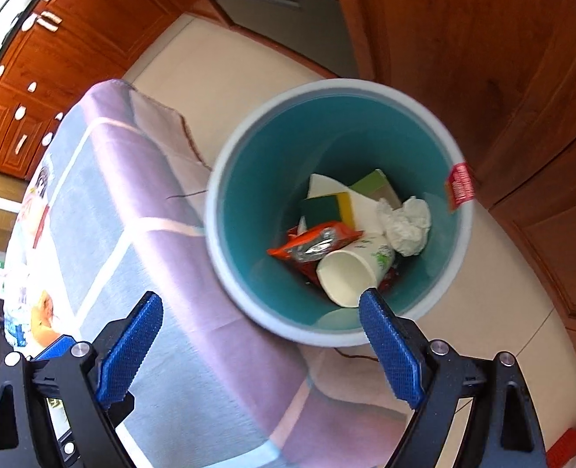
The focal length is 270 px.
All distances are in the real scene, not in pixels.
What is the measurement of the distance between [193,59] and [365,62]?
858 mm

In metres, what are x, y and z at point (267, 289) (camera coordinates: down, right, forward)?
(0.054, -0.019, 0.256)

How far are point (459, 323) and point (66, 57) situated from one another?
5.553ft

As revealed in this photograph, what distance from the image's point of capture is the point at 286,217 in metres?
0.395

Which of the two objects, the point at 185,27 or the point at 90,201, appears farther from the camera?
the point at 185,27

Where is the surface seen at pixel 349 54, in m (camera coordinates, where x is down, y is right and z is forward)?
(-0.346, 0.129, 0.432)

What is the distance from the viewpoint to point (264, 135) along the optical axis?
0.856 ft

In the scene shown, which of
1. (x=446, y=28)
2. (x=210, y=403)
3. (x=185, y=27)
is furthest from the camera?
(x=185, y=27)

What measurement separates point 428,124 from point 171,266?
24.5 cm

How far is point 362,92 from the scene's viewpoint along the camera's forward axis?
217 mm

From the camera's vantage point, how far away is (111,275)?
0.694 ft

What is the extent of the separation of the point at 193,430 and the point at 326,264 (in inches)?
8.49

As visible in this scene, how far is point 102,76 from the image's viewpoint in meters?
0.908

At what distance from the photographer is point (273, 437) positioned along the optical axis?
5.91 inches

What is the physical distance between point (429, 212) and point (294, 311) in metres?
0.184

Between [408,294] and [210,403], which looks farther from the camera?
[408,294]

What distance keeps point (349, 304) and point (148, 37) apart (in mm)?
1409

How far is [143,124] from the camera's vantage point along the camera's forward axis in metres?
0.389

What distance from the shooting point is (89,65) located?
814mm

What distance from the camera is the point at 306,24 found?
17.20 inches

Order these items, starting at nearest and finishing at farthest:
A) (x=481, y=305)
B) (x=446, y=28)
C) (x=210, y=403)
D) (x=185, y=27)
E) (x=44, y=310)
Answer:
(x=210, y=403), (x=446, y=28), (x=44, y=310), (x=481, y=305), (x=185, y=27)

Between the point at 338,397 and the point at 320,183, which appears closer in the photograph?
the point at 338,397

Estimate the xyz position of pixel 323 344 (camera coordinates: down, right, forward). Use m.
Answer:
(0.084, 0.029, 0.193)
